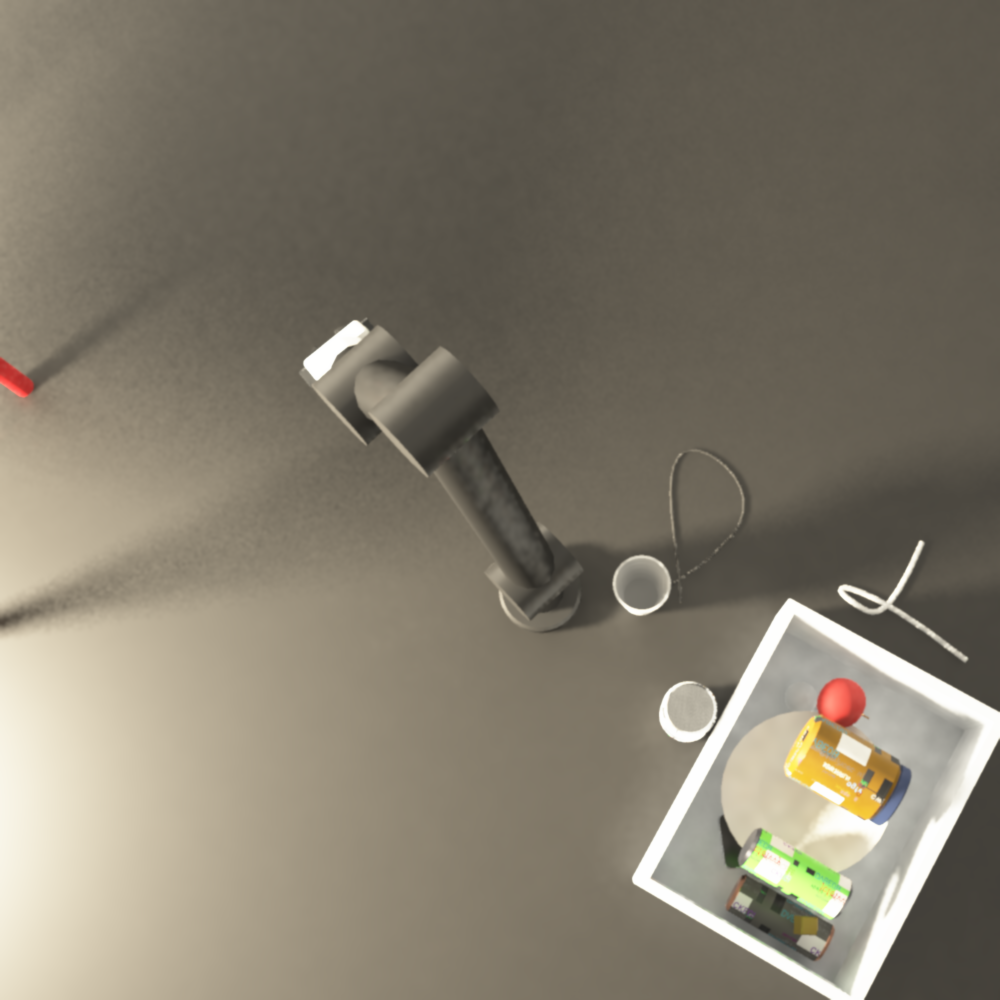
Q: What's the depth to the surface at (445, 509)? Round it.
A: 2.2 m
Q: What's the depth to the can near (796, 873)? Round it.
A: 1.9 m
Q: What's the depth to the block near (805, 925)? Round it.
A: 2.0 m
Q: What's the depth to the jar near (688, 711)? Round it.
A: 2.0 m
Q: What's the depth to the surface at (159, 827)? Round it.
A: 2.2 m
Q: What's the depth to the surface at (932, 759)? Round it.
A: 2.1 m
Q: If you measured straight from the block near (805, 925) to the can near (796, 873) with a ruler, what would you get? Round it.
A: 0.1 m
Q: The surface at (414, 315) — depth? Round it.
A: 2.3 m
